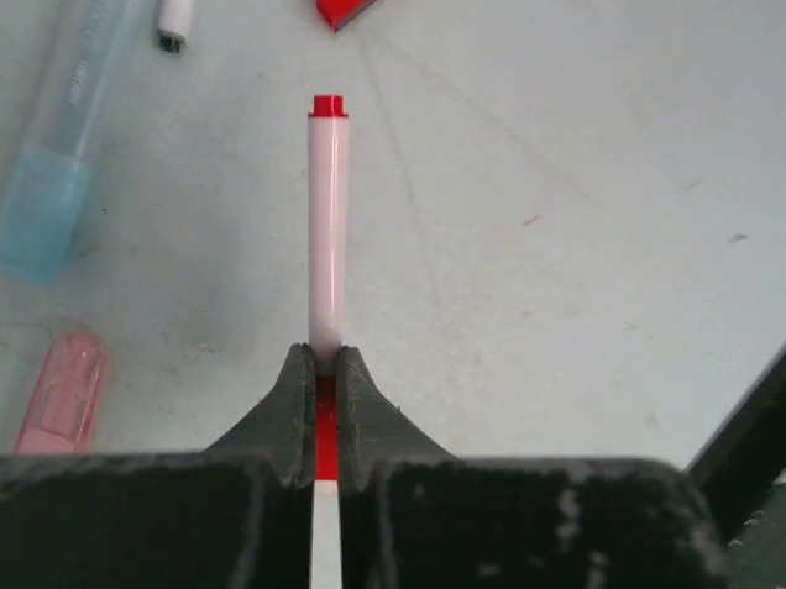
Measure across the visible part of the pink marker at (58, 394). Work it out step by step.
Real span ≈ 2.2 cm
Edges: (34, 390), (95, 401)
Span in the image = sqrt((95 - 34)^2 + (401 - 390)^2) = 62 px
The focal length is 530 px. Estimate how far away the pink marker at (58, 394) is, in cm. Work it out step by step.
Distance from the camera = focal length * real span / span in the image = 530 * 2.2 / 62 = 18.8 cm
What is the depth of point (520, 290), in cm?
20.2
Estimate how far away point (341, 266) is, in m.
0.130
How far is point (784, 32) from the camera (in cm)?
19.2
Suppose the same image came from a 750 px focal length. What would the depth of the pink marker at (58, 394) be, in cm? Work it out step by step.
Distance from the camera = focal length * real span / span in the image = 750 * 2.2 / 62 = 26.6 cm
